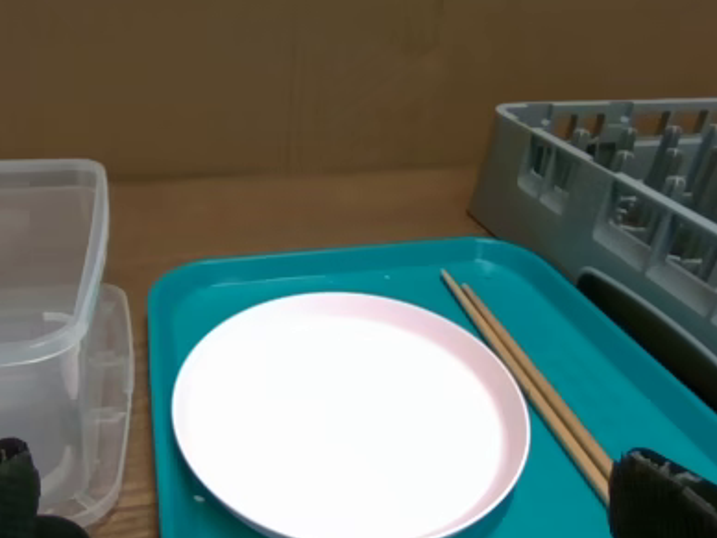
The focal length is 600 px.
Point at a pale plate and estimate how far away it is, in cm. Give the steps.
Pixel: (352, 426)
Endpoints: (172, 405), (527, 444)
Apparent size = sqrt((527 - 172)^2 + (444 - 405)^2) = 357 px
Actual size ≈ 18.2 cm
Depth = focal length * actual size / apparent size = 600 * 18.2 / 357 = 30.6 cm
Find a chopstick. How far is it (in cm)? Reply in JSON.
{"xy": [577, 442], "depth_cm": 32.3}
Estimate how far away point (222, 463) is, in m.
0.29
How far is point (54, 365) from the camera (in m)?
0.22
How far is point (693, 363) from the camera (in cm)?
36.0
